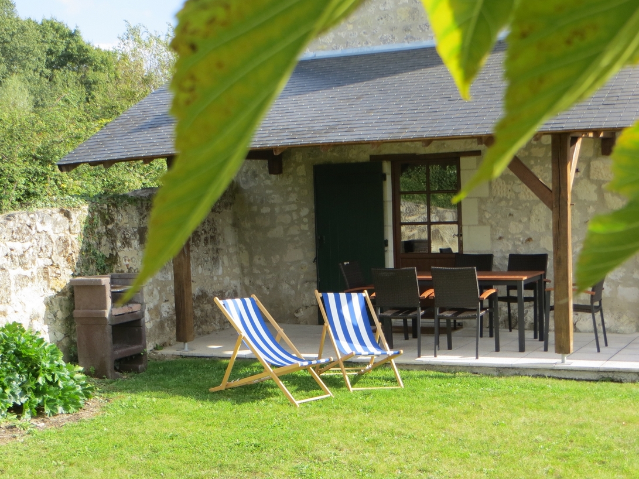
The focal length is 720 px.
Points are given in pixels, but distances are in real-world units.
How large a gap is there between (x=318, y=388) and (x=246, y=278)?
12.2 feet

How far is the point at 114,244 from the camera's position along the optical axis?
26.1 ft

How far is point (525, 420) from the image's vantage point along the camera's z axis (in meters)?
5.70

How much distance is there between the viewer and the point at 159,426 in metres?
5.75

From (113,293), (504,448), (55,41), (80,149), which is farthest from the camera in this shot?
(55,41)

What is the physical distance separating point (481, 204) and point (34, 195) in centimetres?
801

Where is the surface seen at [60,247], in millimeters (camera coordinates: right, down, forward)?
(-2609, 80, 7241)

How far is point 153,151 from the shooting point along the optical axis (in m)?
7.88

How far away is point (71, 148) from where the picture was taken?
1441cm

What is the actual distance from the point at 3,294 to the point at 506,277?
484cm

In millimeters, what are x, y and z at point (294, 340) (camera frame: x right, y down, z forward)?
(-303, 1217, 8695)

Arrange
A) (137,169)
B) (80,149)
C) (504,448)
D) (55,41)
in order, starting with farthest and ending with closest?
(55,41) → (137,169) → (80,149) → (504,448)

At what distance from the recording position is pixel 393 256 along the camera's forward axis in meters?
9.31

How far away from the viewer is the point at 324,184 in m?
9.57

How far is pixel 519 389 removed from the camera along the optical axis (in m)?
6.53

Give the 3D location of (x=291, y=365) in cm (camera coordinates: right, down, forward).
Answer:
(-24, 108, 618)

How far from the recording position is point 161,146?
26.7 ft

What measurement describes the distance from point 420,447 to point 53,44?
85.5 feet

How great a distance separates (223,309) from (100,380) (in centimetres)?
165

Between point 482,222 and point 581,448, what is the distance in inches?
160

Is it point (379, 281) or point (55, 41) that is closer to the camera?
point (379, 281)

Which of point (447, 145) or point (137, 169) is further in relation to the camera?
point (137, 169)

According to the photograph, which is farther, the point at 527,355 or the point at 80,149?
the point at 80,149
